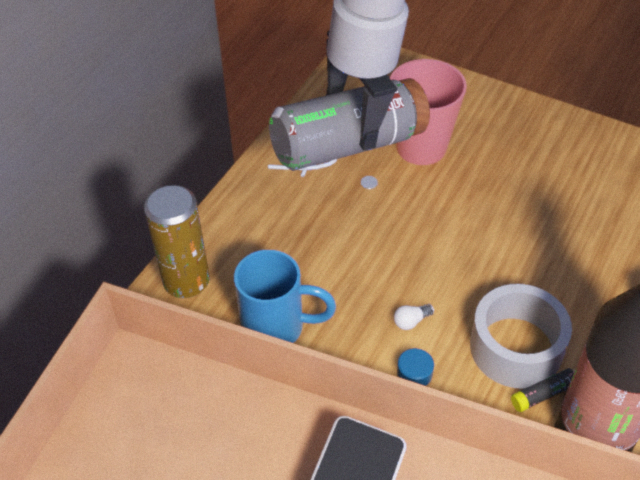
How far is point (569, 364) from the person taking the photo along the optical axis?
0.951 metres

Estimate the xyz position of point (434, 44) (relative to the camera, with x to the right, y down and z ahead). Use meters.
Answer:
(0.334, -0.571, 2.660)

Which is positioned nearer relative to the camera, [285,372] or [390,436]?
[390,436]

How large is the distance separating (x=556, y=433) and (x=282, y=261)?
320mm

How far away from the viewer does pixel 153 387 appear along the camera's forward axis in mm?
937

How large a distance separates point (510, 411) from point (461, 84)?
396 mm

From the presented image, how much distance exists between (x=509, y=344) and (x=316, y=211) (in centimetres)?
28.0

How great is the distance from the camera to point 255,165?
114.0cm

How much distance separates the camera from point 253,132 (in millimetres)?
2436

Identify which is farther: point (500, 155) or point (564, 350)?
point (500, 155)

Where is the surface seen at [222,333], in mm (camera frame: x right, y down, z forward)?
(-97, 93, 907)

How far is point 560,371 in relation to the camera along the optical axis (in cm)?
94.6

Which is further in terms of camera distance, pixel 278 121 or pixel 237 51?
pixel 237 51

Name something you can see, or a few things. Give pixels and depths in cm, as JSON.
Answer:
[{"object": "marker", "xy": [542, 390], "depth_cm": 91.1}, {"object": "cup", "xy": [442, 121], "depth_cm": 106.9}]

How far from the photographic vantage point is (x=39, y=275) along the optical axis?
4.232 ft

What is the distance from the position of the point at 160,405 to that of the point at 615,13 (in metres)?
2.265

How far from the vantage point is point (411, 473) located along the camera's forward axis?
34.37 inches

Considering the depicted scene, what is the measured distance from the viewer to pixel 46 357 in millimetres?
1387
